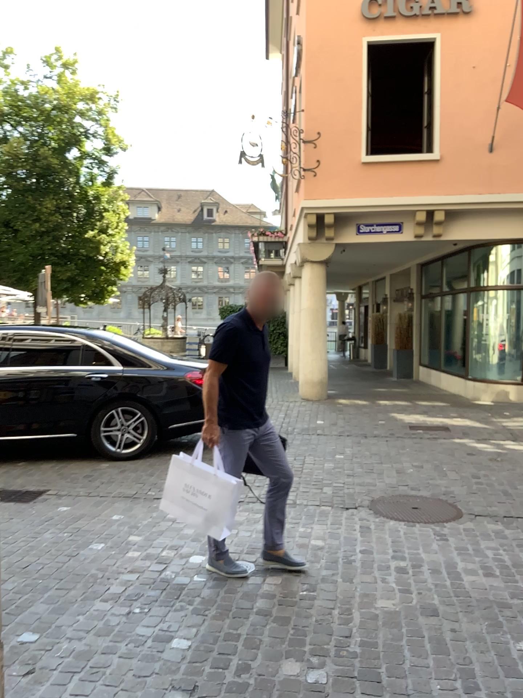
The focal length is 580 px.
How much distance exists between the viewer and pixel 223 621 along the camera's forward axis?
2.86m

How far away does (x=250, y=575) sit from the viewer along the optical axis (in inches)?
134

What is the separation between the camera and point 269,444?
344cm

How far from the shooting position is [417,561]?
3643 mm

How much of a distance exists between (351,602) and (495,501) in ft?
7.65

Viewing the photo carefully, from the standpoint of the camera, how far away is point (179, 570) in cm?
349

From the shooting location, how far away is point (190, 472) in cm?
324

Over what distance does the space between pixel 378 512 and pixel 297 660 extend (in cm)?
218

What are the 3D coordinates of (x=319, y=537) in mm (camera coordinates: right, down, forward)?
(388, 1314, 4043)

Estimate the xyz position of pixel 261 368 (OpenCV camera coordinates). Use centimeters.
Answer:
(-1, 12, 335)

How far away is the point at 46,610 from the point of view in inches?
117

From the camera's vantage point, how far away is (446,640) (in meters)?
2.71

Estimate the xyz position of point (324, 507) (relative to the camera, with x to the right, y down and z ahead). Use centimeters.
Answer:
(49, 128, 468)

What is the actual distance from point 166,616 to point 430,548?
1.86m

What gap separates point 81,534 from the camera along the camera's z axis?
4.11 m
